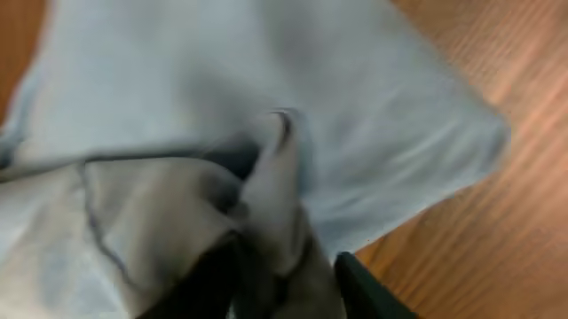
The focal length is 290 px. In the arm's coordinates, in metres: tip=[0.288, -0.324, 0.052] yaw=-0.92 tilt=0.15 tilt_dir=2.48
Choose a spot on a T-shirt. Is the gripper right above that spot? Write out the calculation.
T-shirt: pixel (355, 116)
Spot straight below the gripper: (297, 183)
Error right in the picture: about 0.023 m
Error up in the picture: about 0.033 m
Picture right, in the arm's axes = (cos(yaw), sin(yaw)) = (cos(-0.92), sin(-0.92)) = (0.606, -0.796)
Picture up, in the arm's axes = (-sin(yaw), cos(yaw)) = (0.796, 0.606)
Move = error right * picture right + error up * picture up = 0.023 * (0.606, -0.796) + 0.033 * (0.796, 0.606) = (0.040, 0.002) m
Goal = tip + move = (0.288, -0.324) + (0.040, 0.002) = (0.328, -0.322) m
Length of the move = sqrt(0.040^2 + 0.002^2) = 0.040 m
Lined up (within 0.02 m)? 0.040 >= 0.02, so no
